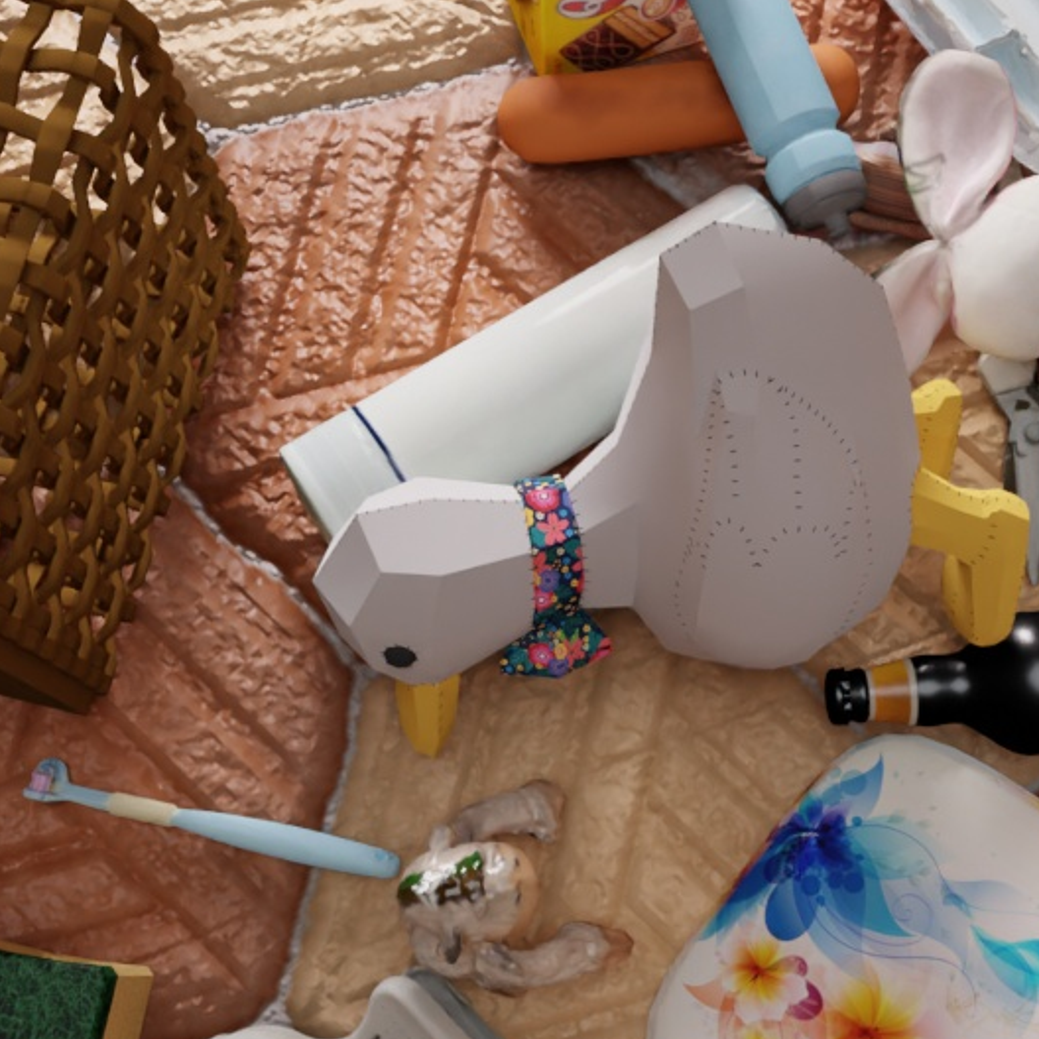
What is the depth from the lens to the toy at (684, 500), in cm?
69.5
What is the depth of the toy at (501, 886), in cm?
69.1
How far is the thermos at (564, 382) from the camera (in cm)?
76.0
